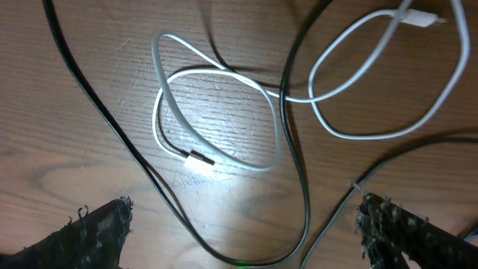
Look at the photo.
The move that takes the tool tip to the white plug at (417, 18), in its own frame, is 118 millimetres to the right, 74 millimetres up and 104 millimetres forward.
